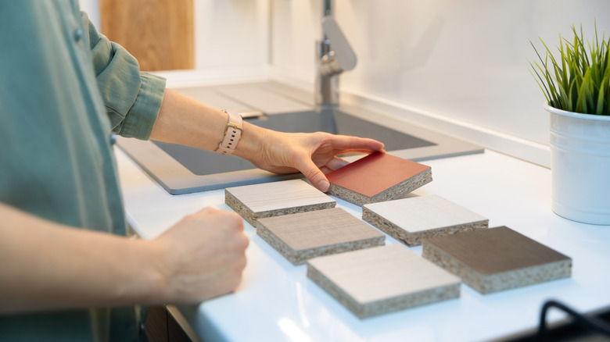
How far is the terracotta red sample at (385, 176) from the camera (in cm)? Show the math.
Endpoints: (328, 190), (430, 169)
Actual size ≈ 16.6 cm
Apparent size = sqrt((430 - 328)^2 + (190 - 169)^2) = 104 px
Focal length ≈ 610 px
Distance = focal length * actual size / apparent size = 610 * 16.6 / 104 = 97.4 cm
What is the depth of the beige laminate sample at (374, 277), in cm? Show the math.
Endpoints: (307, 262), (460, 293)
Actual size ≈ 16.6 cm
Apparent size = sqrt((460 - 307)^2 + (293 - 262)^2) = 156 px
Distance = focal length * actual size / apparent size = 610 * 16.6 / 156 = 64.9 cm
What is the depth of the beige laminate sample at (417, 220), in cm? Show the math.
Endpoints: (362, 208), (488, 224)
Actual size ≈ 17.2 cm
Apparent size = sqrt((488 - 362)^2 + (224 - 208)^2) = 127 px
Distance = focal length * actual size / apparent size = 610 * 17.2 / 127 = 82.6 cm
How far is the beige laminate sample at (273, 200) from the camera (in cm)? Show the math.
Endpoints: (231, 208), (329, 196)
Actual size ≈ 14.6 cm
Apparent size = sqrt((329 - 231)^2 + (208 - 196)^2) = 99 px
Distance = focal length * actual size / apparent size = 610 * 14.6 / 99 = 90.0 cm
